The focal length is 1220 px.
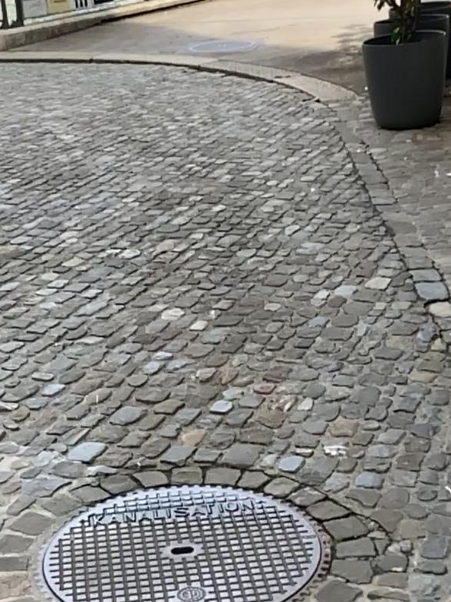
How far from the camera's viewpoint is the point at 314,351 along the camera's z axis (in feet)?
14.0

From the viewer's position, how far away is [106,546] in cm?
303

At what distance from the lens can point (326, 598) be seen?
277 centimetres

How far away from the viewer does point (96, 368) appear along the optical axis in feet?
13.7
